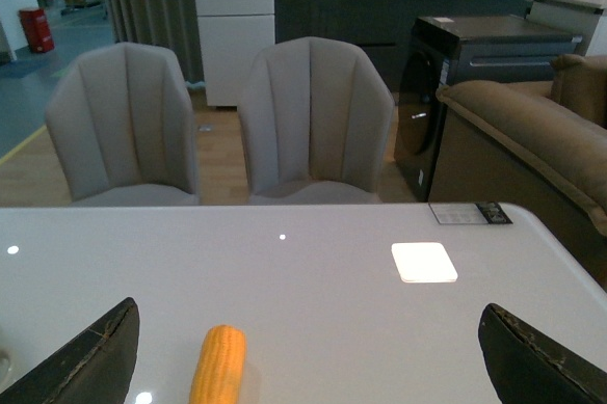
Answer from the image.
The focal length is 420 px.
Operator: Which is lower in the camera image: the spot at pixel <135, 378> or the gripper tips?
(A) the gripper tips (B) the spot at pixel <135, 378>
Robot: B
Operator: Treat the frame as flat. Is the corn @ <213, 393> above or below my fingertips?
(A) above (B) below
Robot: B
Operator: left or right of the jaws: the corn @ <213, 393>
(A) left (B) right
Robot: A
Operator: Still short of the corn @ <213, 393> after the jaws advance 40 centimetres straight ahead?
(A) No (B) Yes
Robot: A
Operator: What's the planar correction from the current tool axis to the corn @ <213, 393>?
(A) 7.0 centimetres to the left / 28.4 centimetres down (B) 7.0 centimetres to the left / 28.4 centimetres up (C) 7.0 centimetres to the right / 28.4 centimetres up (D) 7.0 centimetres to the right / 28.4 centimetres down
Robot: A
